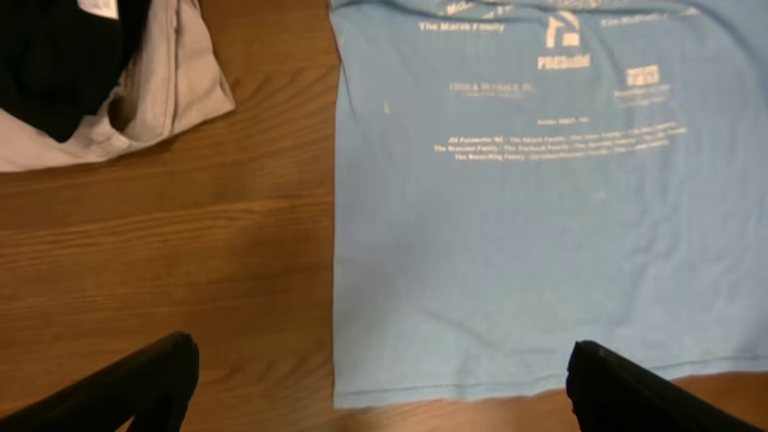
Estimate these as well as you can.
Question: In the picture, is moving to the sky-blue T-shirt at [553, 120] from the centre a move towards or away from the left edge?
Answer: Away from

Question: If this photo were mirrored side-to-side, on which side of centre would the black garment at [67, 48] be: left or right?
Answer: Right

